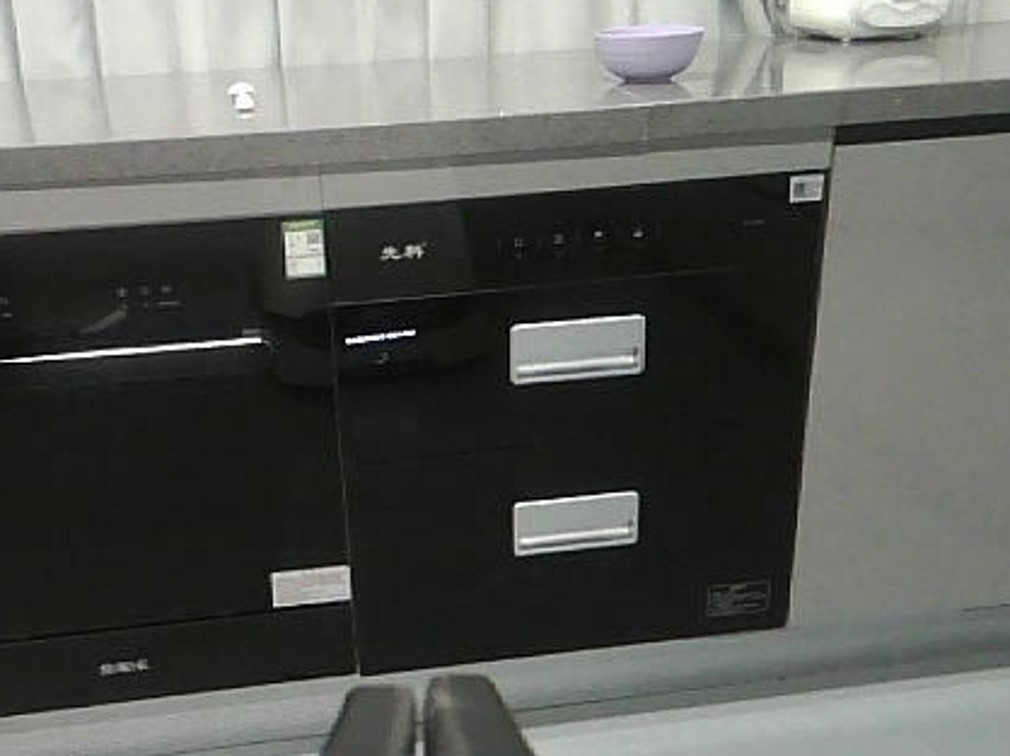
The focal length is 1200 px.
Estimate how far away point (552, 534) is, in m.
1.536
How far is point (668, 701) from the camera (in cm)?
166.8
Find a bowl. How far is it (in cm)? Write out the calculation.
Pixel: (648, 51)
Edge pixels: (598, 53), (697, 53)
Span in pixels = 697 - 598 = 99 px
True span ≈ 11.7 cm
Depth = focal length × true span / span in pixels = 1200 × 11.7 / 99 = 141.8 cm
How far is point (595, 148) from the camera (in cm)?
133.2
